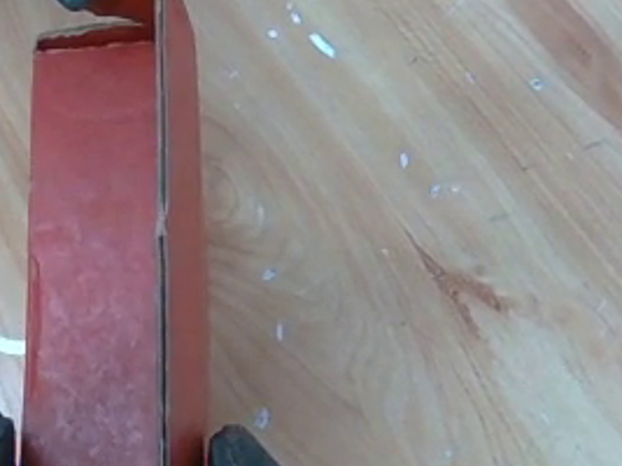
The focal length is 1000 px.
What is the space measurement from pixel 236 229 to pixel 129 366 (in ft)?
0.348

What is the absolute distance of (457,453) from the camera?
224mm

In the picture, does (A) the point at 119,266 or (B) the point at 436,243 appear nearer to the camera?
(A) the point at 119,266

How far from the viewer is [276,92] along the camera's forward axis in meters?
0.260

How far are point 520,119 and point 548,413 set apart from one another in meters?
0.075

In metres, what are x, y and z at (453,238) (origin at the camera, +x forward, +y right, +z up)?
(0.247, 0.033, -0.002)

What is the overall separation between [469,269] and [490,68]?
2.20 inches

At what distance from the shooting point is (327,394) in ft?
0.745

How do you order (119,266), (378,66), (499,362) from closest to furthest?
(119,266) → (499,362) → (378,66)

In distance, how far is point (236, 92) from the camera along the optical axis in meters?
0.258

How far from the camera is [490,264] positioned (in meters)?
0.244

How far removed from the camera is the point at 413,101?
0.262 metres

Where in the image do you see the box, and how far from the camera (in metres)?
(92, 231), 0.148 metres

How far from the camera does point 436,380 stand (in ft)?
0.758

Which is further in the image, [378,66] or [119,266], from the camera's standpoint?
[378,66]

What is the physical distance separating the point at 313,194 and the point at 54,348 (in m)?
0.117

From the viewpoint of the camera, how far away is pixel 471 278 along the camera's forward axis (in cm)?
24.3

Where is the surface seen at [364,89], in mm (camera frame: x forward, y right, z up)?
(262, 12, 36)
